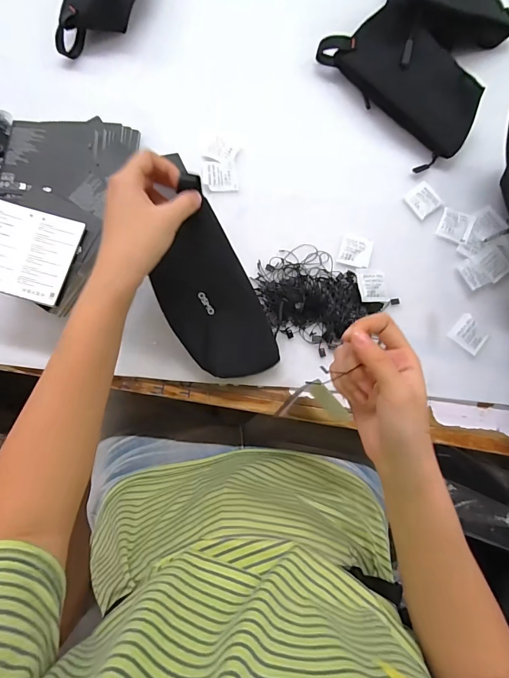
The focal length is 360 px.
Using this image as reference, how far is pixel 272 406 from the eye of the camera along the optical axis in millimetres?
418

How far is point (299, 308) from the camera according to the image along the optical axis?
42.5 cm

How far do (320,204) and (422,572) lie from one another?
0.405 metres

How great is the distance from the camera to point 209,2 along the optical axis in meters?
0.518

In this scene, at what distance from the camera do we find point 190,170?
460 millimetres

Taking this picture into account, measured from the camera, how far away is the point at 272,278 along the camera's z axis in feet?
1.435

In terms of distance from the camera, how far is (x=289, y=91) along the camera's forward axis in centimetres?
49.5

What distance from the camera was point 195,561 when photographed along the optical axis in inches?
11.32

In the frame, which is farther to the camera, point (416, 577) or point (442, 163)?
point (442, 163)

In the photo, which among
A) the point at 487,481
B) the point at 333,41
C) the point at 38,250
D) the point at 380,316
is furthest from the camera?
the point at 487,481

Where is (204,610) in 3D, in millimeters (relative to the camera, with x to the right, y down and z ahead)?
(-36, 195, 256)

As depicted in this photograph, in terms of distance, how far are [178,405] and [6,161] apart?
359 millimetres

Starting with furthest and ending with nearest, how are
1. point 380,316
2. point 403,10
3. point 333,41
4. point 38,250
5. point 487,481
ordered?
point 487,481 → point 333,41 → point 403,10 → point 38,250 → point 380,316

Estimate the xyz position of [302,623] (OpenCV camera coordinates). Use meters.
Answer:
(0.035, 0.206, 0.257)

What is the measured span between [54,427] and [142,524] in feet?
0.570

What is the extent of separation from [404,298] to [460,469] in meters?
0.412

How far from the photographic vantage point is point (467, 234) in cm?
45.1

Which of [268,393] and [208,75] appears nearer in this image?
[268,393]

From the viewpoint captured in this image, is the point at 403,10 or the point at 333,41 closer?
the point at 403,10

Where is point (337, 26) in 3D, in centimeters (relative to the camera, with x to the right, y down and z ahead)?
(11.4, -42.8, 50.0)

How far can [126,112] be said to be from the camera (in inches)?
19.15

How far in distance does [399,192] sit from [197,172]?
0.259m

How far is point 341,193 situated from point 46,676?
0.512 m
